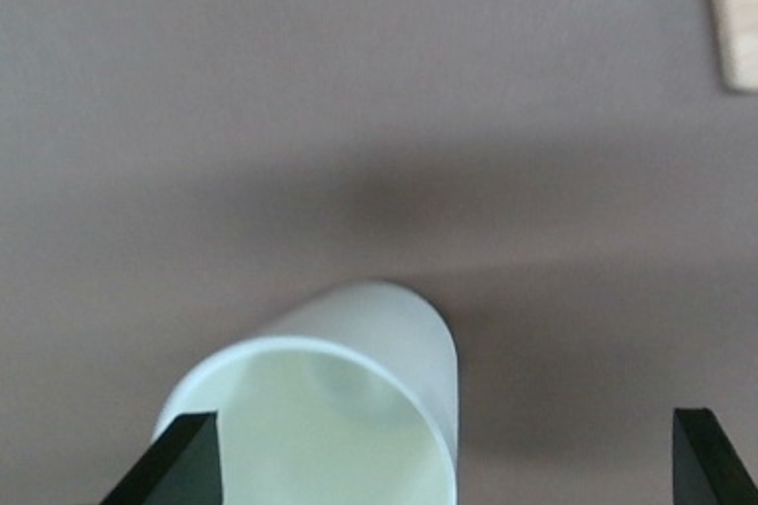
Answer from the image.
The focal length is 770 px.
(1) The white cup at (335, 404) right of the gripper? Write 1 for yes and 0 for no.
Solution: 0
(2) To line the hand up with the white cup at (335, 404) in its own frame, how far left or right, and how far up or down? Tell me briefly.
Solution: Go 1.7 inches to the left and 1.6 inches down.
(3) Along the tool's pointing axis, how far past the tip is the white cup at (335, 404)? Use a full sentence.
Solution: Only counting the approach direction, the white cup at (335, 404) is forward of the fingertip plane by 3.6 inches.
